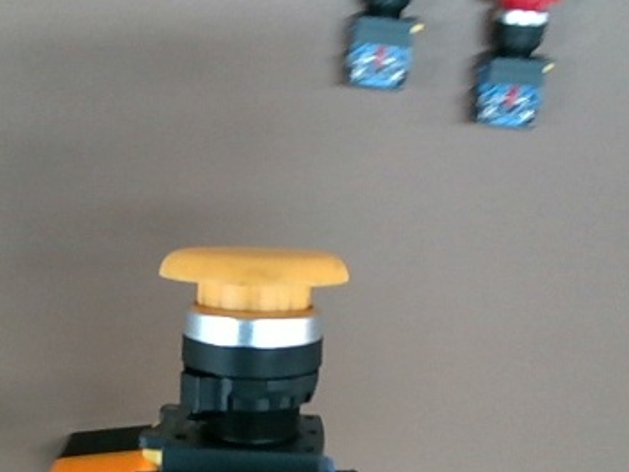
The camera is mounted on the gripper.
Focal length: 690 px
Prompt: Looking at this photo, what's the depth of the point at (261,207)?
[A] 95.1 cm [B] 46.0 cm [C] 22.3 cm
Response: B

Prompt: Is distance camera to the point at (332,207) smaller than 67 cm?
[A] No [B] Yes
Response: B

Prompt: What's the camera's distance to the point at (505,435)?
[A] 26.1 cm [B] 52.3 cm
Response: B

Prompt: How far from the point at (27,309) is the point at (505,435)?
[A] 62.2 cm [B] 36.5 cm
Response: B

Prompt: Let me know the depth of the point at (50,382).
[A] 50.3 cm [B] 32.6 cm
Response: A

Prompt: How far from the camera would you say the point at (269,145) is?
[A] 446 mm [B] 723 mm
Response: A

